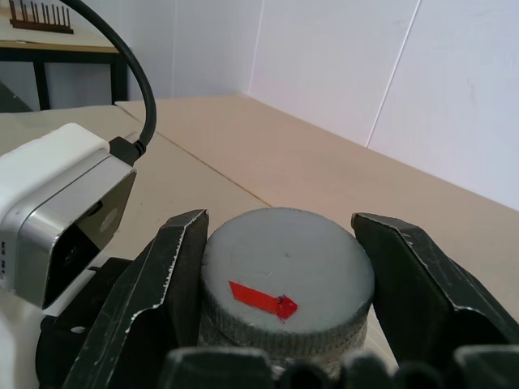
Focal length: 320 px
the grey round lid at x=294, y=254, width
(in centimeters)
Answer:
4.2 cm
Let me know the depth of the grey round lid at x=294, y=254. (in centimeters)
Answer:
8.6 cm
